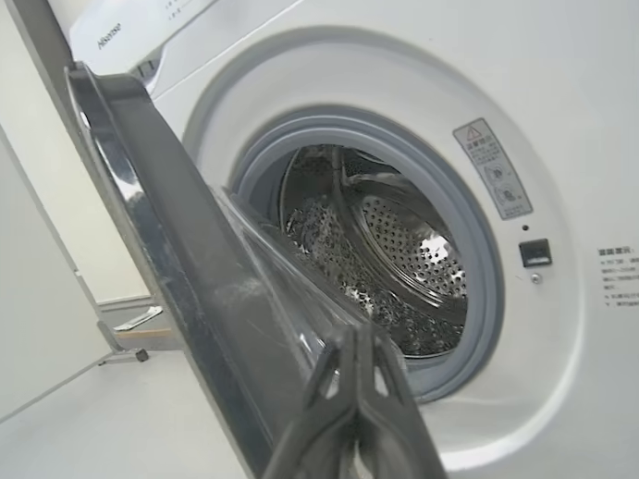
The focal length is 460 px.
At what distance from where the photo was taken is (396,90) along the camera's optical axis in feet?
1.249

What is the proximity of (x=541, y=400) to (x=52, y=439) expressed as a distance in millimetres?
1770

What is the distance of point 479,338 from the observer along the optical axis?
0.416m

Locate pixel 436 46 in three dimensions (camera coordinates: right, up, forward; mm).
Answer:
(86, 140, 333)

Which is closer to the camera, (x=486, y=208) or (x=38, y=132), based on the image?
(x=486, y=208)

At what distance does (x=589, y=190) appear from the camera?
30.3cm

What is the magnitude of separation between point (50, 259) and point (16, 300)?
0.220 metres

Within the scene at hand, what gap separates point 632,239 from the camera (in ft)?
0.972

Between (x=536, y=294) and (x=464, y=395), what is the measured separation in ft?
0.497

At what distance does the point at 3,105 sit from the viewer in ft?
6.526

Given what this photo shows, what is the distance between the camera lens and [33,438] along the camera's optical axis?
169.2 cm

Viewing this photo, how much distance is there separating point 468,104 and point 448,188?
6.8 cm

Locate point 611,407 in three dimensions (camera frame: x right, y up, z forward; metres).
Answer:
(0.240, -0.138, 0.344)

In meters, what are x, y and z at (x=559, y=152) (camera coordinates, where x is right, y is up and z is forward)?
(0.167, 0.061, 0.307)

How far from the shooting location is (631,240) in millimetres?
296

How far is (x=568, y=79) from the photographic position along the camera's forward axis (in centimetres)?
28.9

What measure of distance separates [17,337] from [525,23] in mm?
2239

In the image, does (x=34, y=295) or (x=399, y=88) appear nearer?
(x=399, y=88)

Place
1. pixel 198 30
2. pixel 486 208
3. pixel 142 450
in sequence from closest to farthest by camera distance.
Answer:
pixel 486 208 → pixel 198 30 → pixel 142 450

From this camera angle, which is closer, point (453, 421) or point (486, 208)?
point (486, 208)

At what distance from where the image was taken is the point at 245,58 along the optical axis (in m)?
0.449

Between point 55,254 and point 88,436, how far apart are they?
89.7 cm

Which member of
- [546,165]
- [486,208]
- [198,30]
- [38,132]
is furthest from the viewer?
[38,132]
